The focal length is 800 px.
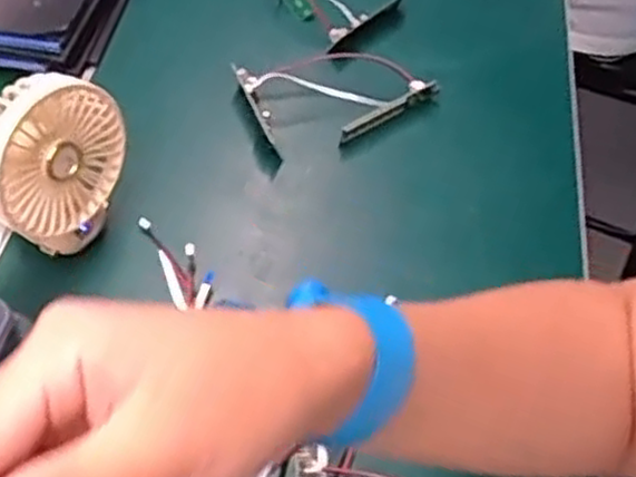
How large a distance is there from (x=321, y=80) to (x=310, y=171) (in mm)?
77

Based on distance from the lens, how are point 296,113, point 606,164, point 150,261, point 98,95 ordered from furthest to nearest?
point 606,164, point 296,113, point 150,261, point 98,95

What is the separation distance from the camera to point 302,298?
0.917 feet

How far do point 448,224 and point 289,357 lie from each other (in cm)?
28.6

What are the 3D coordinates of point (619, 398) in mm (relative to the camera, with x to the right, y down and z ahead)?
(124, 66, 351)

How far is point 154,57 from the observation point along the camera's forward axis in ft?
2.05

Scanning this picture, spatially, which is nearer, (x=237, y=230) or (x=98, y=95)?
(x=98, y=95)

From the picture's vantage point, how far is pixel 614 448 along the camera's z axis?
356 millimetres

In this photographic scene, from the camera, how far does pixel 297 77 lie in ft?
1.87

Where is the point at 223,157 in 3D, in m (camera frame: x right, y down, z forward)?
(-0.066, -0.056, 0.550)

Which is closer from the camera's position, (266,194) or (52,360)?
(52,360)

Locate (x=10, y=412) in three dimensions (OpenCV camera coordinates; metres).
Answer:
(-0.075, 0.043, 0.193)

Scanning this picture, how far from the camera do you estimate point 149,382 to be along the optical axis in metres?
0.20

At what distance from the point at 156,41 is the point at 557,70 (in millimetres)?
307

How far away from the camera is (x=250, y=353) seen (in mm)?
224

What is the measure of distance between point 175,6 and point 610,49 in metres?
0.61

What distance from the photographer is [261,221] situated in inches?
19.41

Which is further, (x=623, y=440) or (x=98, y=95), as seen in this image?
(x=98, y=95)

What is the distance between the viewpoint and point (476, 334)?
1.141ft

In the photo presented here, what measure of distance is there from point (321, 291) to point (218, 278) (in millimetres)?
196

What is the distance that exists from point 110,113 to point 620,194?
3.234 ft

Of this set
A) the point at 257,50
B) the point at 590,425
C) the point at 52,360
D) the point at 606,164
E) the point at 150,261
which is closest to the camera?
the point at 52,360

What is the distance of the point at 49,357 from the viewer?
199mm
